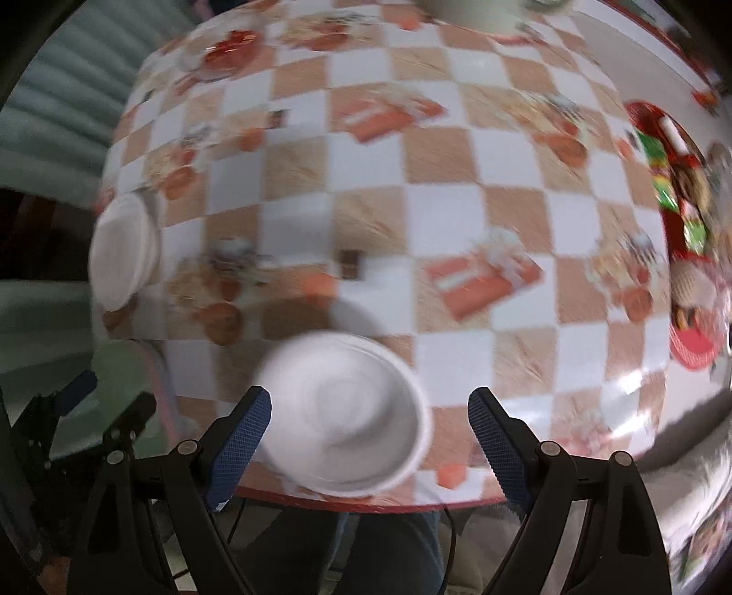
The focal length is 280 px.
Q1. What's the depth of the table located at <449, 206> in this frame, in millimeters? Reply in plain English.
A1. The estimated depth of the table located at <449, 206> from the camera is 208 millimeters.

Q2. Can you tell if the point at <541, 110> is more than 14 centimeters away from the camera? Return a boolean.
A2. True

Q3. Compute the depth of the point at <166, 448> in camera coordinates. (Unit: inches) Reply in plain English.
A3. From where the picture was taken, the point at <166, 448> is about 9.0 inches away.

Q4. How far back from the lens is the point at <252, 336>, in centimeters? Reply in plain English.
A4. Looking through the camera, the point at <252, 336> is about 23.2 centimeters away.

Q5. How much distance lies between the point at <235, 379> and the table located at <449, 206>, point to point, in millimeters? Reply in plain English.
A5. In the real scene, the point at <235, 379> and the table located at <449, 206> are separated by 241 millimeters, point to point.

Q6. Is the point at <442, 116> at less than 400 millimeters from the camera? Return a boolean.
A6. True

